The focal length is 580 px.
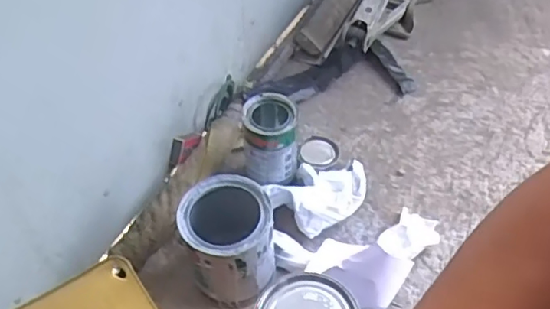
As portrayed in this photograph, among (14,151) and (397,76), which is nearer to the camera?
(14,151)

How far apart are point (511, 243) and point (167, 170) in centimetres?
62.2

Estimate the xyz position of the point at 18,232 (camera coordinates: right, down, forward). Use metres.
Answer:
(-0.260, 0.079, 0.589)

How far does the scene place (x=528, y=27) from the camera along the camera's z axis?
106.7 cm

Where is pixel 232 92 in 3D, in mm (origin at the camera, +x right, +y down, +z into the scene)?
(-65, -96, 889)

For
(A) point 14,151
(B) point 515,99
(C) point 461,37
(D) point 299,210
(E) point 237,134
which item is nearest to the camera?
(A) point 14,151

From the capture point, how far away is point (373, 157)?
861mm

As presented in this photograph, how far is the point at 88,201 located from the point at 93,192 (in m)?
0.012

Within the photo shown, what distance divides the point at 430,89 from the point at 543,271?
750 mm

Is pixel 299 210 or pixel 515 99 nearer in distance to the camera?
pixel 299 210

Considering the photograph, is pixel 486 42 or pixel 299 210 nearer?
pixel 299 210

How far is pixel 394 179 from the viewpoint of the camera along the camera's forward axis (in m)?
0.838

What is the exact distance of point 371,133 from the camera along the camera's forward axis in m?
0.894

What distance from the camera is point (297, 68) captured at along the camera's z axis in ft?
3.194

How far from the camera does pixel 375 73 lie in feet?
3.200

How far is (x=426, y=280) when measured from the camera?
28.97 inches

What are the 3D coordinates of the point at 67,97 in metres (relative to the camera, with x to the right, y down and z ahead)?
(-0.250, -0.069, 0.697)

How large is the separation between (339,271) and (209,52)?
1.164 feet

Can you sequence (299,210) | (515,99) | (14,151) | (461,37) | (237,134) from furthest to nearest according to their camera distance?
(461,37) > (515,99) > (237,134) > (299,210) > (14,151)

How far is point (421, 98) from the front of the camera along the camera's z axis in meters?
0.946

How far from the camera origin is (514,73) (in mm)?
988

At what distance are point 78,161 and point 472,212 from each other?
52.1cm

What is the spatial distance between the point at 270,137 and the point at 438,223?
26.1 centimetres
